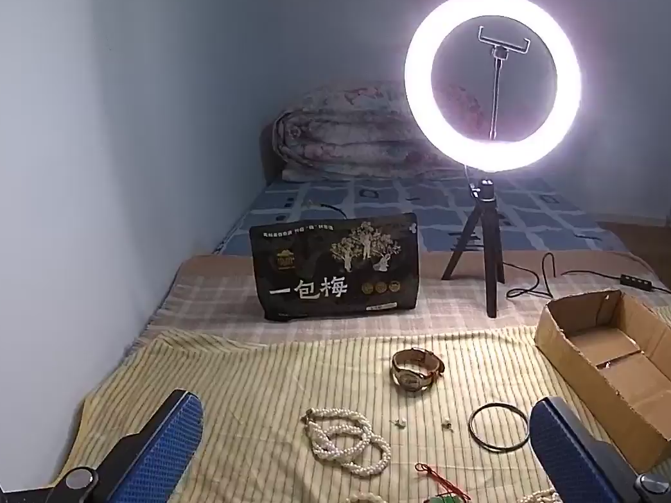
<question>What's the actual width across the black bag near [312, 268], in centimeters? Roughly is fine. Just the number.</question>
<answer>14</answer>
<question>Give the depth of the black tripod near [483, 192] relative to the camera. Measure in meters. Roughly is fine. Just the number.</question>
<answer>0.56</answer>
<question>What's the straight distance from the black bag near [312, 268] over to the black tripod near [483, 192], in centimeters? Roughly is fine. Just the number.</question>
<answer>28</answer>
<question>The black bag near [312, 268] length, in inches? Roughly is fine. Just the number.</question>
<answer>9</answer>
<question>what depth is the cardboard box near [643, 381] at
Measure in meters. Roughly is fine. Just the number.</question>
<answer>0.42</answer>
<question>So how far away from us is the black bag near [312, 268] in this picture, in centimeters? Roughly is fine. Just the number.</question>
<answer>56</answer>
